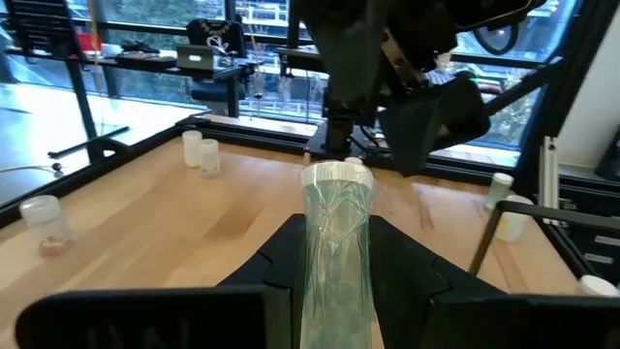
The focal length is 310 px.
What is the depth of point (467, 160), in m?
0.656
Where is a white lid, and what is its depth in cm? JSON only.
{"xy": [40, 208], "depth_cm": 34.3}
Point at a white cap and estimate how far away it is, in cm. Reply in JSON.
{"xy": [502, 178], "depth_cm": 50.1}
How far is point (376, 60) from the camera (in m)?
0.151
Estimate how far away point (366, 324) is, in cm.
9.5
